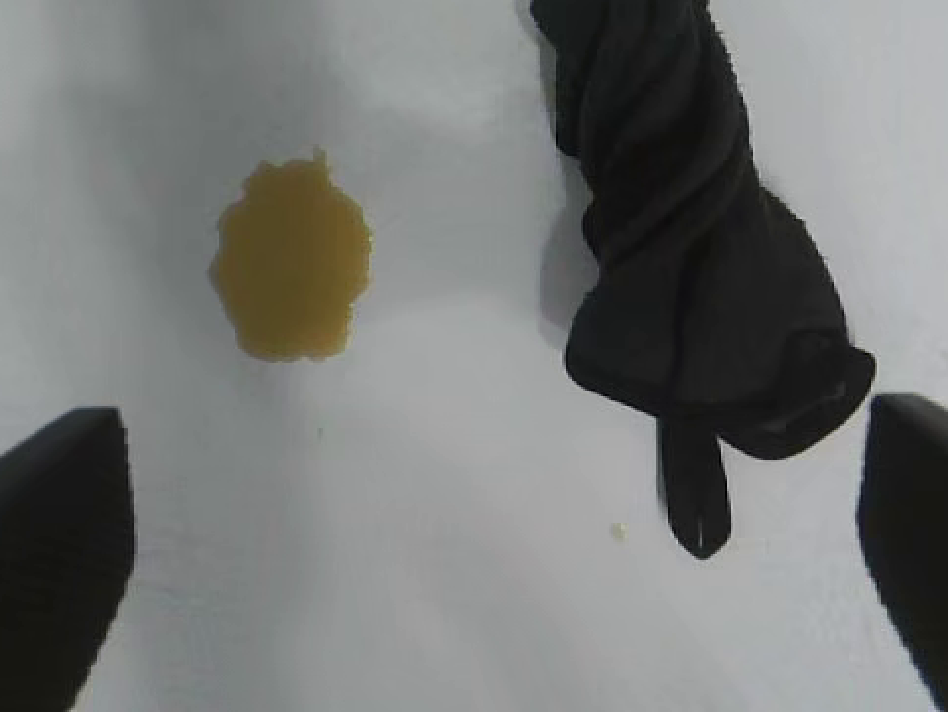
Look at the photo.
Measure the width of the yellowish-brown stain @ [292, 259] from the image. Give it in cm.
Somewhere near 4.8 cm.
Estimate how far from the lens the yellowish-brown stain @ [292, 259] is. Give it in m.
The camera is 0.292 m from the yellowish-brown stain @ [292, 259].
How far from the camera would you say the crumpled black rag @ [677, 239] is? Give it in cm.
I'd say 23.5 cm.
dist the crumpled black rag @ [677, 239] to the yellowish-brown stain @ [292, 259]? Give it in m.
Around 0.115 m.
